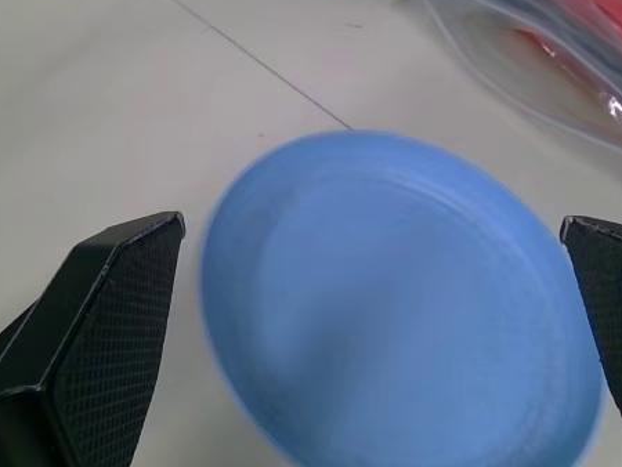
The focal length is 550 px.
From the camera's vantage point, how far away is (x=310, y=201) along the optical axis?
29.1 cm

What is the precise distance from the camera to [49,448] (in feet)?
0.20

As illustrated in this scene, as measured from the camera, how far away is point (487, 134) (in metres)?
0.38

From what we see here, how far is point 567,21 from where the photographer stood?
0.40 metres

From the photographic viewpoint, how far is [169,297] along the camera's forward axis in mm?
94

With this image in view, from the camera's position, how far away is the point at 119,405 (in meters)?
0.07

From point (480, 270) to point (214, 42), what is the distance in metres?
0.23

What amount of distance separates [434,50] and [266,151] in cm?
18.6

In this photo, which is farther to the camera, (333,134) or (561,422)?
(333,134)

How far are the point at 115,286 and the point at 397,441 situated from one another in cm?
18.5

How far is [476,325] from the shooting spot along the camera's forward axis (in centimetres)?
27.4

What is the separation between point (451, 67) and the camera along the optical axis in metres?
0.41

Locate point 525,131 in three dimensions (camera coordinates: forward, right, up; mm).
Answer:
(384, 151, 72)

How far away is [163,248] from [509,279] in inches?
9.42

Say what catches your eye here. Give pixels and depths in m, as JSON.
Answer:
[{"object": "plate", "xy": [397, 319], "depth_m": 0.265}]

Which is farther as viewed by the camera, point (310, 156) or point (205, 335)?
point (310, 156)

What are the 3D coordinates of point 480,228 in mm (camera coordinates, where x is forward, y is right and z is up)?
(307, 94, 3)
